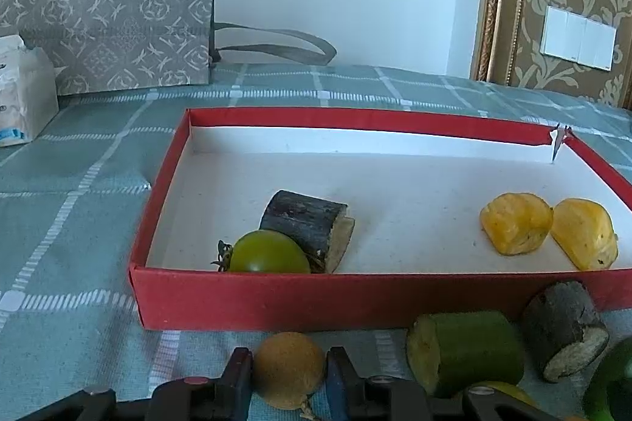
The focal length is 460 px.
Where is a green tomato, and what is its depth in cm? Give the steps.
Position in the image: (261, 250)
Opposite edges: (231, 250), (302, 252)
Apparent size = √((302 - 231)² + (252 - 250)²) = 71 px
Actual size ≈ 3.0 cm
Distance = focal length × actual size / apparent size = 460 × 3.0 / 71 = 19.4 cm
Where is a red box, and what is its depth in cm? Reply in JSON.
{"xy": [183, 297], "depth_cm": 17.7}
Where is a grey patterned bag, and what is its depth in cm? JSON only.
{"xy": [118, 34], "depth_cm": 43.2}
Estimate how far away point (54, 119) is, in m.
0.408
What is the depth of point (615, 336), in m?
0.192
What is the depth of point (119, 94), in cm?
45.9
